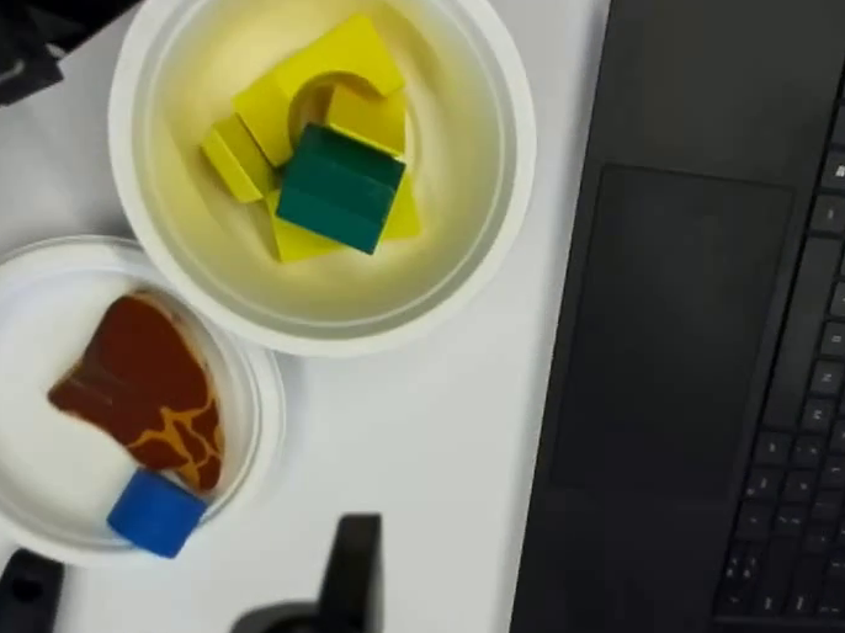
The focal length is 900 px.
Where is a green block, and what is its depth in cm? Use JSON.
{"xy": [341, 187], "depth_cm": 33.6}
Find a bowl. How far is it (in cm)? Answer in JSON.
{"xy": [456, 185], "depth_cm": 37.8}
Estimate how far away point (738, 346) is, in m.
0.429
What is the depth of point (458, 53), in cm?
34.2
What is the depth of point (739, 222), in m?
0.409
